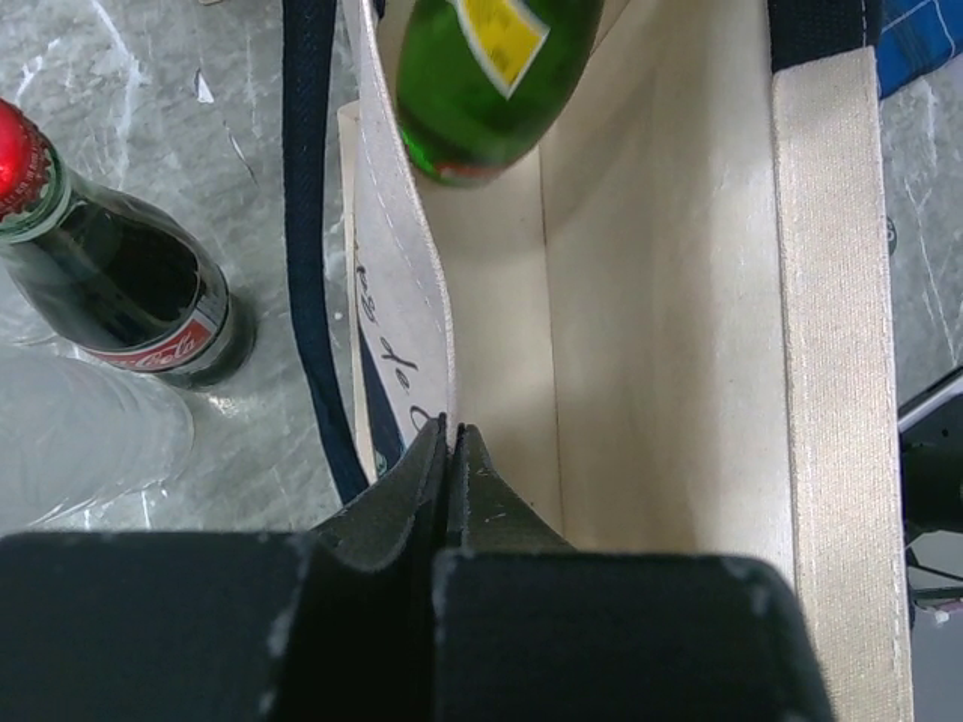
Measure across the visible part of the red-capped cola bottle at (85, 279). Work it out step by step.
Actual size ~ 5.0 cm
Edges: (51, 327), (142, 200)
Apparent size = sqrt((142 - 51)**2 + (327 - 200)**2) = 156 px
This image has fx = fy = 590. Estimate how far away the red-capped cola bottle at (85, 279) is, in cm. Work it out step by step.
Distance = focal length * actual size / apparent size = 590 * 5.0 / 156 = 18.9 cm
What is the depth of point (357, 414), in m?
0.365
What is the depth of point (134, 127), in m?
0.353
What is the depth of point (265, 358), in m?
0.357
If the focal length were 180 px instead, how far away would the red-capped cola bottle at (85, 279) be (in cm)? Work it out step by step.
Distance = focal length * actual size / apparent size = 180 * 5.0 / 156 = 5.8 cm
